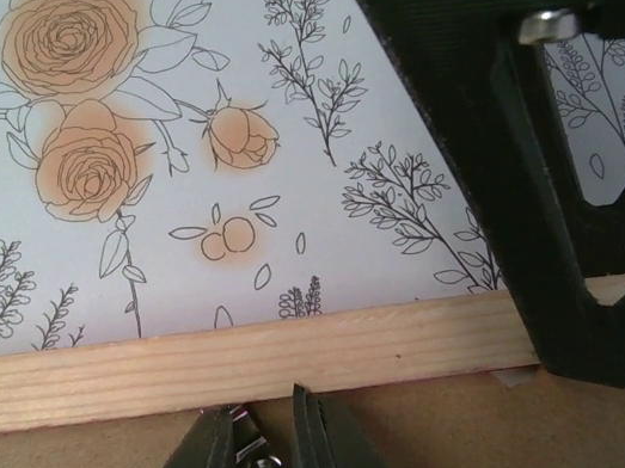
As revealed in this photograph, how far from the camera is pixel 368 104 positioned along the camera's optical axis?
0.135 m

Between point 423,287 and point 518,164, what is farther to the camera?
point 423,287

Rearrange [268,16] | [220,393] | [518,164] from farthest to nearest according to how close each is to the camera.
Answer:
[268,16], [220,393], [518,164]

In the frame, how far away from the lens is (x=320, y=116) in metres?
0.133

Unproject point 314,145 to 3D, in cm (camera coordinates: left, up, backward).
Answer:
(0.0, 2.2, -13.1)

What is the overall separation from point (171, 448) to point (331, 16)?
116mm

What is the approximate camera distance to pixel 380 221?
0.125 meters

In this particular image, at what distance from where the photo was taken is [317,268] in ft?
0.395

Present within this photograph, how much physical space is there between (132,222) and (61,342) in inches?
1.27

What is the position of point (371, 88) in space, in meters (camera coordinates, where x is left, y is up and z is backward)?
(-0.015, 0.037, -0.137)

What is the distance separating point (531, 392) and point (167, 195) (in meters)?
0.090

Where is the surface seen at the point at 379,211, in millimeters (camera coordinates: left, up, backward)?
(-16, 5, -126)

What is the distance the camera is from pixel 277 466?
94 millimetres

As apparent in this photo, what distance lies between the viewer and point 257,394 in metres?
0.096

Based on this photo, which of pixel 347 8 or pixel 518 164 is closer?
pixel 518 164

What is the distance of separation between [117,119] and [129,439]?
80 mm

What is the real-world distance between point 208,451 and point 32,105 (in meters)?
0.106

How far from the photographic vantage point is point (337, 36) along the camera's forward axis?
0.142 metres

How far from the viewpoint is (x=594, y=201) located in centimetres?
13.1

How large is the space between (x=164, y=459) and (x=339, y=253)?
0.193 feet

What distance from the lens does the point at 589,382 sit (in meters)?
0.094

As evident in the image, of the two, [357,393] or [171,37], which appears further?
[171,37]

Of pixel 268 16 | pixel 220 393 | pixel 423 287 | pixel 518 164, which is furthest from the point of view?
pixel 268 16
